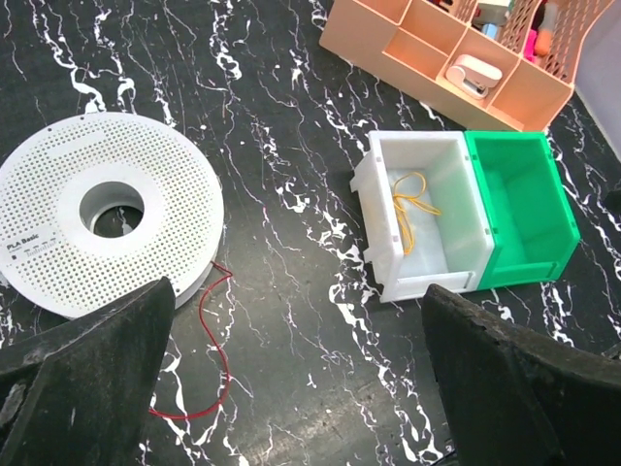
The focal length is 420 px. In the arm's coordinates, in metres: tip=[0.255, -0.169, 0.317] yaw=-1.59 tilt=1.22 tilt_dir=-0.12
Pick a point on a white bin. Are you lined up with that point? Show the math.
White bin: pixel (446, 261)
Where the gripper would land if it went straight down: (219, 348)
Offset right in the picture ≈ 0.269 m
Offset up in the picture ≈ 0.107 m
Picture right, in the arm's axes = (cos(yaw), sin(yaw)) = (cos(-1.59), sin(-1.59)) = (-0.019, -1.000)
Picture up, in the arm's axes = (-sin(yaw), cos(yaw)) = (1.000, -0.019)
Move = offset right × picture right + offset up × picture up = 0.269 × (-0.019, -1.000) + 0.107 × (1.000, -0.019) = (0.102, -0.271) m
Target = tip + move = (0.255, -0.169) + (0.102, -0.271) = (0.357, -0.440) m
Length of the move = √(0.102² + (-0.271)²) = 0.290 m
Lined up (within 0.02 m)? 0.290 ≥ 0.02, so no
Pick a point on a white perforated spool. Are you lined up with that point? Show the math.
White perforated spool: pixel (104, 154)
Where the gripper would land if it went straight down: (219, 348)
Offset right in the picture ≈ -0.122 m
Offset up in the picture ≈ 0.167 m
Picture right, in the arm's axes = (cos(yaw), sin(yaw)) = (cos(-1.59), sin(-1.59)) = (-0.019, -1.000)
Picture up, in the arm's axes = (-sin(yaw), cos(yaw)) = (1.000, -0.019)
Move = offset right × picture right + offset up × picture up = -0.122 × (-0.019, -1.000) + 0.167 × (1.000, -0.019) = (0.169, 0.119) m
Target = tip + move = (0.255, -0.169) + (0.169, 0.119) = (0.424, -0.050) m
Length of the move = √(0.169² + 0.119²) = 0.207 m
Lined up (within 0.02 m)? 0.207 ≥ 0.02, so no
